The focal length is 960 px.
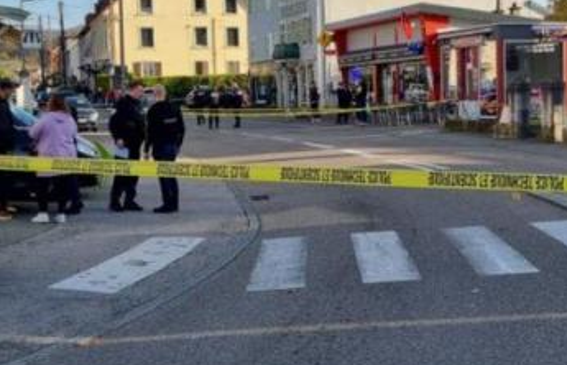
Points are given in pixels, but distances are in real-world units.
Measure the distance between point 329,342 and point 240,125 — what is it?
34045 millimetres

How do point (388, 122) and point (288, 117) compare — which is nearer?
point (388, 122)

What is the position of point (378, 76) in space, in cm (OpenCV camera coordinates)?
(437, -485, 4380)

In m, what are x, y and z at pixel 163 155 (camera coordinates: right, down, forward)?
(-1.68, -0.39, 13.71)

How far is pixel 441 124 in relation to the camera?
33061mm

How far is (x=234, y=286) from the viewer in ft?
27.9

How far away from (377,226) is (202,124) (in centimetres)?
3175

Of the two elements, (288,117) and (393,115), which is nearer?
(393,115)

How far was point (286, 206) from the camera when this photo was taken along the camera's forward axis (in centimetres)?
1423

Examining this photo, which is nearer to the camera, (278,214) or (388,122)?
(278,214)

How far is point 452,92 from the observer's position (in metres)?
36.2

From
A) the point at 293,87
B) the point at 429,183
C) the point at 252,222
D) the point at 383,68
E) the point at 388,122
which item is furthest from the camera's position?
the point at 293,87

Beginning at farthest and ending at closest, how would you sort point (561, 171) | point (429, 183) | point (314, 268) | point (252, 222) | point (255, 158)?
point (255, 158)
point (561, 171)
point (252, 222)
point (314, 268)
point (429, 183)

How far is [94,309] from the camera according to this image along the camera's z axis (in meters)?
7.87

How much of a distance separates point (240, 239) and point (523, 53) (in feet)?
78.8

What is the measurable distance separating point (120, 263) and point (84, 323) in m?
2.36

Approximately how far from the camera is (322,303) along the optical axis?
7680 millimetres

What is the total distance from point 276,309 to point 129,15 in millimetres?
74831

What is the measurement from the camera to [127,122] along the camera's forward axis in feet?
46.0

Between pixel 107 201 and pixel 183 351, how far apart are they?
867cm

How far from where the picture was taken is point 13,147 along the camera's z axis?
496 inches

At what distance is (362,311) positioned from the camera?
734cm

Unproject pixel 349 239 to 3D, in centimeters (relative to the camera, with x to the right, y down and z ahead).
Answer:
(74, 63, 1076)
